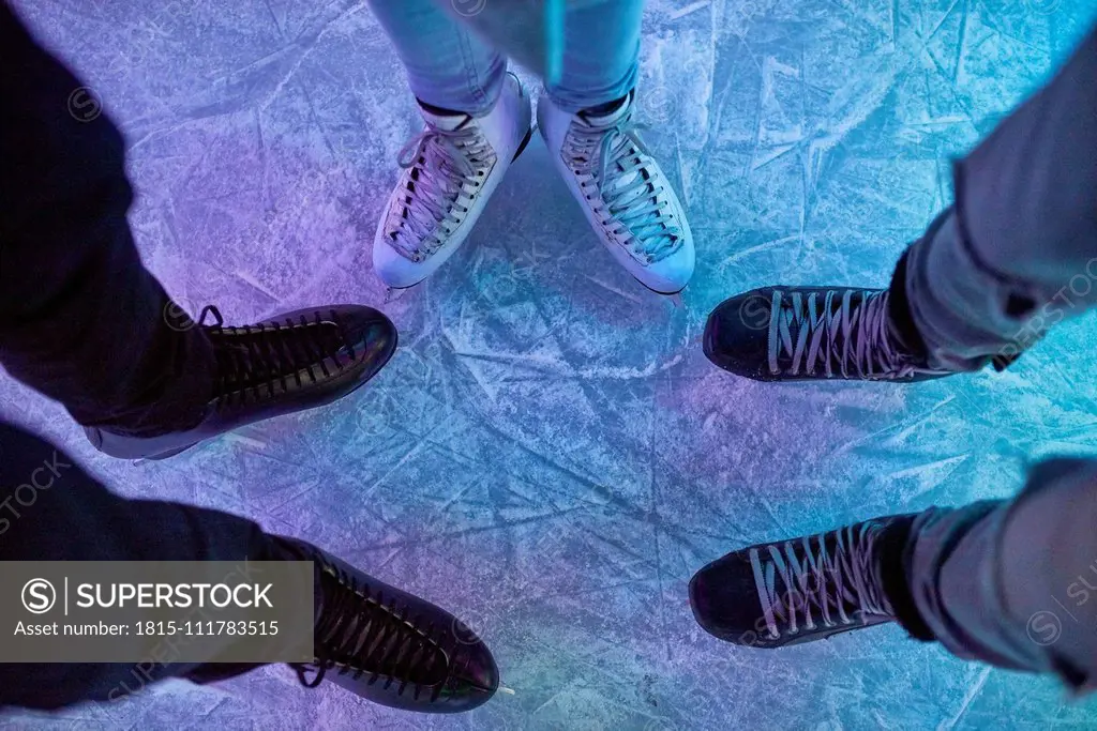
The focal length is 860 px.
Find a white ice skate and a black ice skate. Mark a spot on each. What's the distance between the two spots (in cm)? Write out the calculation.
White ice skate: pixel (448, 186), depth ≈ 77.5 cm
Black ice skate: pixel (271, 372), depth ≈ 77.6 cm
Offset across the image ≈ 23.3 cm
Depth offset = 77.6 - 77.5 = 0.1 cm
Straight-line distance = √(offset across the image² + depth offset²) = √(23.3² + 0.1²) = 23.3 cm
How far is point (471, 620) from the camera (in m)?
0.79
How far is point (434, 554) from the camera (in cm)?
80.5
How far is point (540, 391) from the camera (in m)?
0.81
